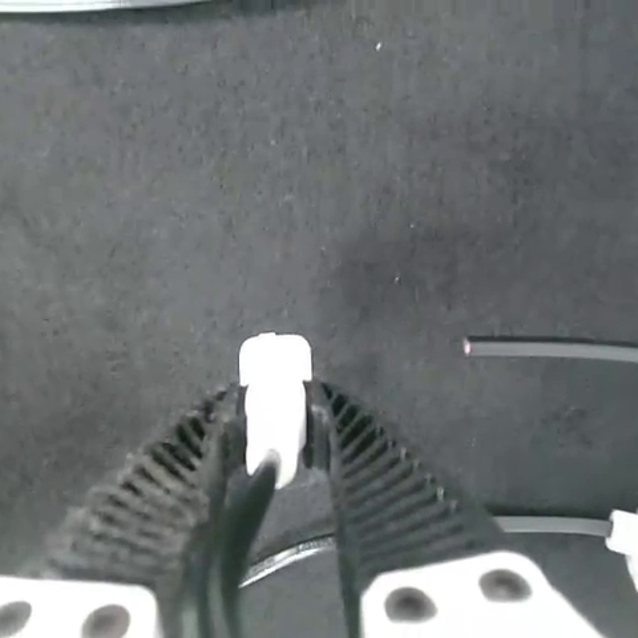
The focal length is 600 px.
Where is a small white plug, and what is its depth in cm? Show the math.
Location: (275, 379)
Edges: (245, 410), (303, 410)
Size in the image = 303 − 245 = 58 px
Actual size ≈ 1.2 cm
Distance = focal length × actual size / size in the image = 600 × 1.2 / 58 = 12.4 cm
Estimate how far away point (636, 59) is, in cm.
15.0
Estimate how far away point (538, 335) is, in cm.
16.6
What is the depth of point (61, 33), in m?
0.144
